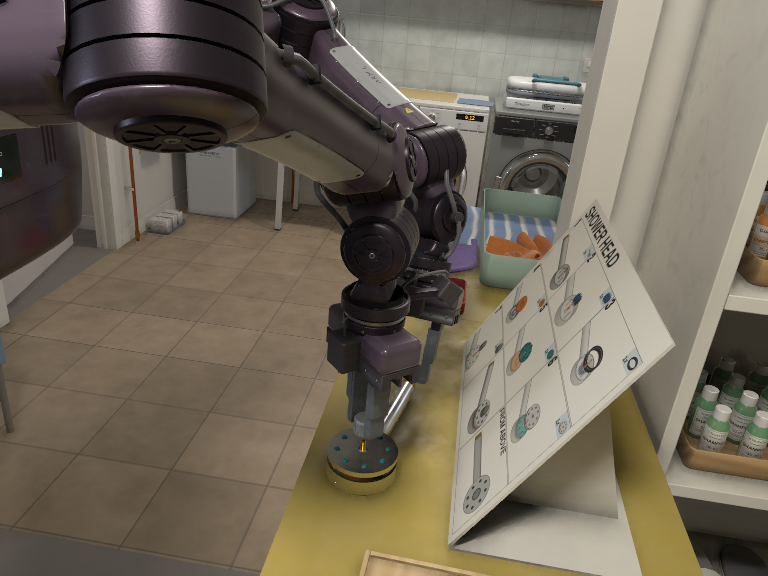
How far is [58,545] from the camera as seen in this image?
1.640m

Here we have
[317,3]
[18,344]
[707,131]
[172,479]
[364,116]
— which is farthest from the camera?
[18,344]

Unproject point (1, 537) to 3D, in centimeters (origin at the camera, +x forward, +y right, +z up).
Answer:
(164.8, -99.6, -65.0)

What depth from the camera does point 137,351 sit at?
2509 mm

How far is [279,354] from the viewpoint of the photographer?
8.456ft

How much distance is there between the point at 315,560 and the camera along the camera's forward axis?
2.008 feet

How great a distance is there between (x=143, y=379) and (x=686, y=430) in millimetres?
1938

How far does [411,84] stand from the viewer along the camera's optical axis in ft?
13.023

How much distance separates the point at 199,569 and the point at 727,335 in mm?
1340

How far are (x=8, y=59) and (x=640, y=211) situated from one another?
92.4cm

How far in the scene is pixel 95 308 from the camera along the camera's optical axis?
2.798 metres

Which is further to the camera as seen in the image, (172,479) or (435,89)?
(435,89)

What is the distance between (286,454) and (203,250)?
177.9cm

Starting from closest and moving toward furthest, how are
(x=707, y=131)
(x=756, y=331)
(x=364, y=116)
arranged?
(x=364, y=116) < (x=707, y=131) < (x=756, y=331)

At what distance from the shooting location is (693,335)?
76.6 centimetres

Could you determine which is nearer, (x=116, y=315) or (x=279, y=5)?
(x=279, y=5)

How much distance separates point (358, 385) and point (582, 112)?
63.4cm

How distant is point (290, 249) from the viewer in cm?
361.6

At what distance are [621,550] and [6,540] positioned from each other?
5.312ft

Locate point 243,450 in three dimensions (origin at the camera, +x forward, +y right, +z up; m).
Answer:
(2.031, -0.451, -0.522)

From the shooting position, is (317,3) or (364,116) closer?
(364,116)

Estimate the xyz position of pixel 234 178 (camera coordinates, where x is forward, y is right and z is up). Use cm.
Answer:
(386.9, -91.4, 66.9)

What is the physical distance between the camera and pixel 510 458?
2.076 ft
